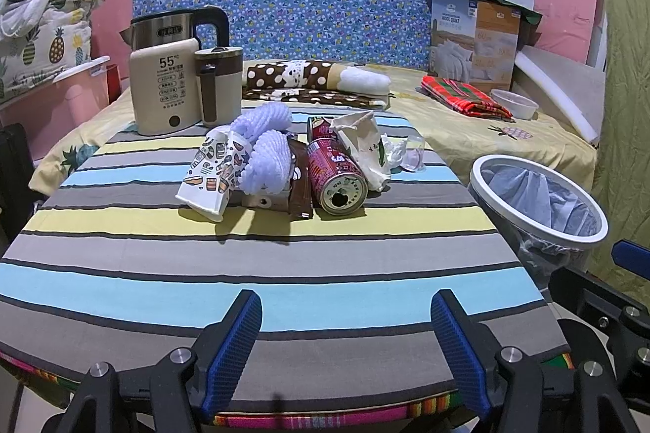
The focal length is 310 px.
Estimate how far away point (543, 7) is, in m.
1.045
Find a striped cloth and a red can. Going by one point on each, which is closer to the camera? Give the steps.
Striped cloth: at (117, 274), depth ≈ 20.1 cm
Red can: at (339, 185), depth ≈ 28.8 cm
Compare the depths: 20.1 < 28.8
Answer: striped cloth
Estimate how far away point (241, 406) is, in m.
0.142
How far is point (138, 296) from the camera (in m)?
0.190
